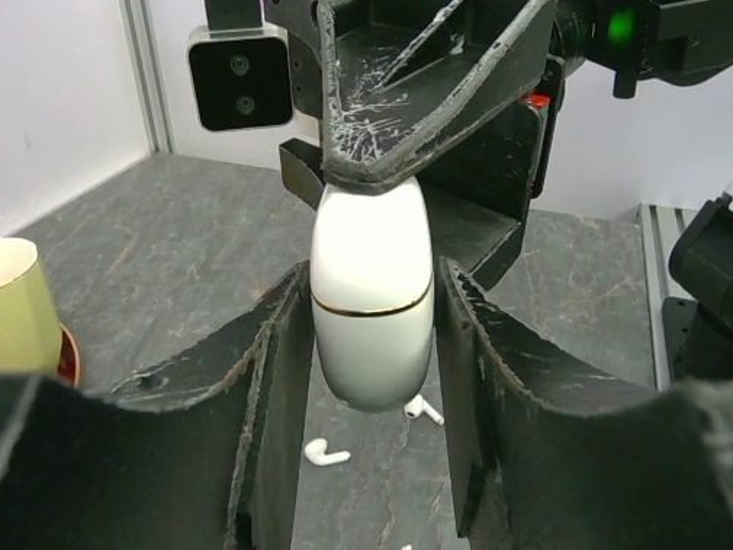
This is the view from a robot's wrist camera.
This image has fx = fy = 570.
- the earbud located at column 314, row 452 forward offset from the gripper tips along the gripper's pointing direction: 3.8 cm
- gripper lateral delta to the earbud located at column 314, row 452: 4.6 cm left
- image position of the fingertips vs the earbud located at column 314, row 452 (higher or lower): higher
